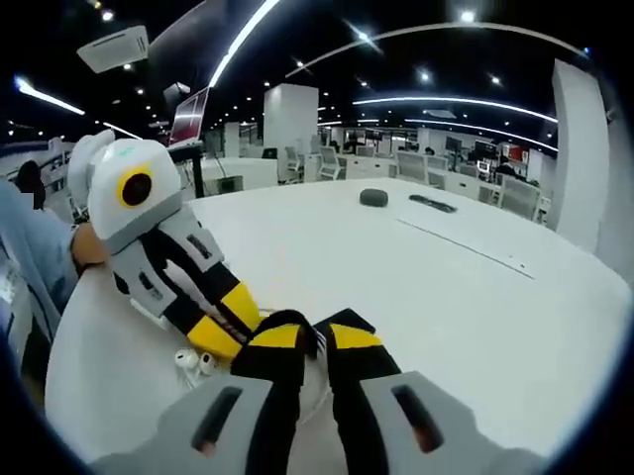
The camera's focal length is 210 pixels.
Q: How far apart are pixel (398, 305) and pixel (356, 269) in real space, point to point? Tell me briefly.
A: About 7.3 centimetres, straight-line.
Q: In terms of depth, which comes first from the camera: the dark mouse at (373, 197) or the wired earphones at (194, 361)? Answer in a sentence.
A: It's the wired earphones.
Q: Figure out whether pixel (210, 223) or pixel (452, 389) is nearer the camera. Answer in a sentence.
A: Pixel (452, 389) is in front.
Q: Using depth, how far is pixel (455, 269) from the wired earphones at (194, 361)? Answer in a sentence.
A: It comes to 31.0 centimetres.
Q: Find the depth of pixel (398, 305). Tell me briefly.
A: Around 18.3 centimetres.
